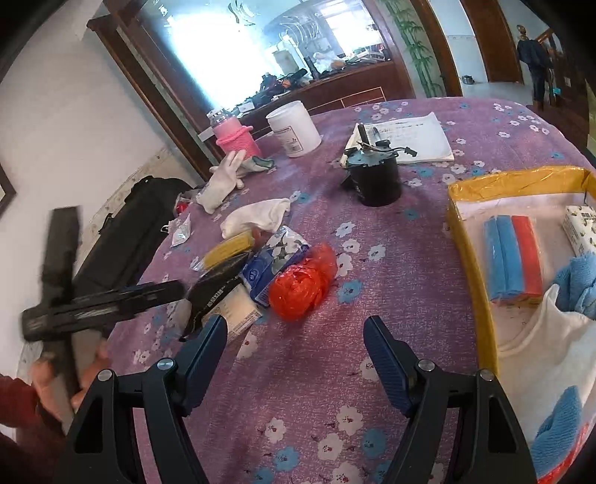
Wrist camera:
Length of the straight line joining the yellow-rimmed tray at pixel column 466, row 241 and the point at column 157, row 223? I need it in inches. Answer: approx. 57.3 in
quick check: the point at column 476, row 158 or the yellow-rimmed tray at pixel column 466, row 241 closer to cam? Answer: the yellow-rimmed tray at pixel column 466, row 241
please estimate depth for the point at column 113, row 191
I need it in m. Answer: approx. 1.165 m
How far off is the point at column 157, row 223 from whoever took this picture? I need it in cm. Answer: approx. 121.1 cm
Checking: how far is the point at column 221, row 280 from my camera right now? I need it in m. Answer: approx. 0.241 m
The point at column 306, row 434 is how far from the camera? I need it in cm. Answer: approx. 12.8 cm
